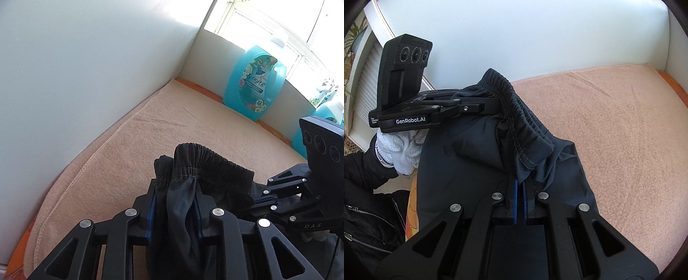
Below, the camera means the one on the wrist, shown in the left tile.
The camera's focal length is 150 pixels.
Which one is closer up, the surface at (237,110) or the white panel at (78,54)? Tell me briefly.
Closer: the white panel at (78,54)

Measure the straight-line distance from the surface at (294,81) to the waistband at (210,158). (in cm) Tell me briefly.
Roughly 138.0 cm.

Find the distance between the beige blanket at (152,128) and the camera. (in cm) Tell me briefly.
I'd estimate 23.1 cm.

which is deeper the surface at (294,81) or the waistband at (210,158)
Tell me briefly.
Looks like the surface at (294,81).

